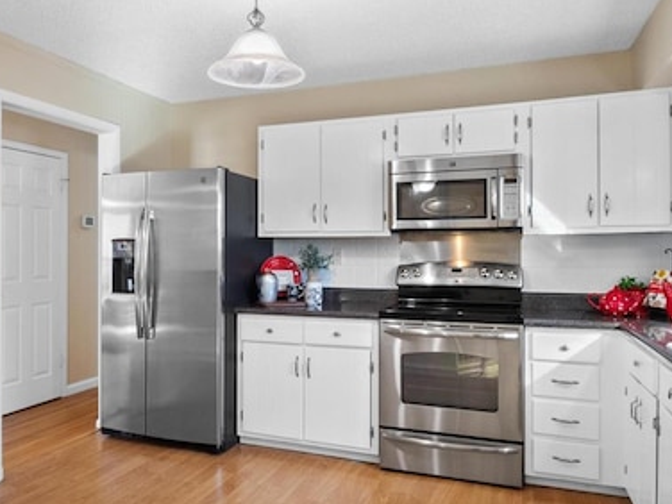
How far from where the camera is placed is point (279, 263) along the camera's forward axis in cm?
399

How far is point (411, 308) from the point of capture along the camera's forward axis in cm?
351

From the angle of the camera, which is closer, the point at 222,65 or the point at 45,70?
the point at 222,65

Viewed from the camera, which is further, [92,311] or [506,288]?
[92,311]

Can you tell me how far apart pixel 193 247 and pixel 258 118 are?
131 centimetres

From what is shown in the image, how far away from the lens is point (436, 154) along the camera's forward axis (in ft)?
11.7

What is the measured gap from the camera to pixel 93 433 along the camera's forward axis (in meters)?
3.87

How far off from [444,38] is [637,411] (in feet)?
6.83

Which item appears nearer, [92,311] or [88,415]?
[88,415]

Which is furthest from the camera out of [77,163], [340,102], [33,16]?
[77,163]

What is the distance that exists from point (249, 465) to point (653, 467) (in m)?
2.01

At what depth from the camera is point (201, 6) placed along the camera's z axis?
111 inches

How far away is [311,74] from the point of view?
393 centimetres

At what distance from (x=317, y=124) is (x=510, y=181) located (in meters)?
1.23

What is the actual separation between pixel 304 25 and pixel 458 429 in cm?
226

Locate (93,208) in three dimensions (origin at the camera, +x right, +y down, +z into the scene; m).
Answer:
(-2.11, -0.38, 5.10)

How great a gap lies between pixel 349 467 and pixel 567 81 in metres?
2.60

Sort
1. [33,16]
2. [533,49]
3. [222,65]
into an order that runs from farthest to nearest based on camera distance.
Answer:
[533,49], [33,16], [222,65]

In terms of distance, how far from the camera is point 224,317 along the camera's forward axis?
3.55 m

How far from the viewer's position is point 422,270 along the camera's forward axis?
384cm

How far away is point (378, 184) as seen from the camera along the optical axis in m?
3.69

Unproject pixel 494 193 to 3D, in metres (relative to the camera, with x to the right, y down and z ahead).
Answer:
(0.87, -0.32, 3.40)

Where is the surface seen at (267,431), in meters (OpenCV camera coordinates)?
(-0.42, 1.09, 3.62)
